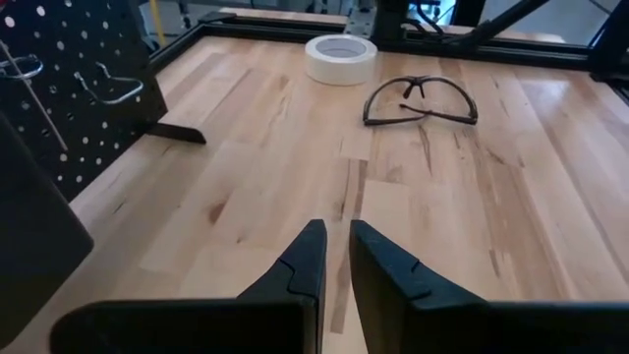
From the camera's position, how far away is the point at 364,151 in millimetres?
377

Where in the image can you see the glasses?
[421, 101]

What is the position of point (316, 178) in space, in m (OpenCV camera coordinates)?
(0.000, -0.002, 0.343)

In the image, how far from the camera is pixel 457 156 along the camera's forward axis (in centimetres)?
37.4

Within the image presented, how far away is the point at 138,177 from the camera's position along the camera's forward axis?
34.1 centimetres

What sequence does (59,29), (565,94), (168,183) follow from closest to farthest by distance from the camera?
(59,29) < (168,183) < (565,94)

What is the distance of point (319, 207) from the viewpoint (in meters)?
0.31

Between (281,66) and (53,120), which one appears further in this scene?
(281,66)

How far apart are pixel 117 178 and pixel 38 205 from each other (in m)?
0.17

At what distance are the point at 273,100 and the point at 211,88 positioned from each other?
0.10m

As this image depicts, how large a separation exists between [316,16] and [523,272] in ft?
2.15

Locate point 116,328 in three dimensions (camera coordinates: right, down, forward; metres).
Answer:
(-0.023, 0.017, 0.035)

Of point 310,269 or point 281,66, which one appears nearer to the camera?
point 310,269

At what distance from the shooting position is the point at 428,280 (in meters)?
0.07

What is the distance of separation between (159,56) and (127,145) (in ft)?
0.85

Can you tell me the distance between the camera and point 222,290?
0.25 meters

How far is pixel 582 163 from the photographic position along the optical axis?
1.205ft

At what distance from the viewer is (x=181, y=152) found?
37.2 centimetres
